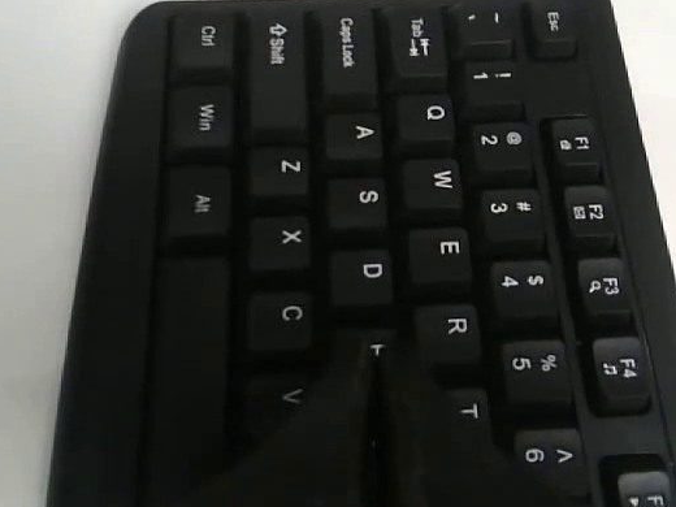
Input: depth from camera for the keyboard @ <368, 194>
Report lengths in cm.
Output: 15.7
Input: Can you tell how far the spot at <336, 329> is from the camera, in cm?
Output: 14.7
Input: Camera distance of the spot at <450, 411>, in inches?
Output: 3.5
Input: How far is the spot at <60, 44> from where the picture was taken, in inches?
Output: 7.6
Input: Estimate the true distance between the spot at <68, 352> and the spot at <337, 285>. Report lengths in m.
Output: 0.064
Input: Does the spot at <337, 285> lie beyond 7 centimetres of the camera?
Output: yes
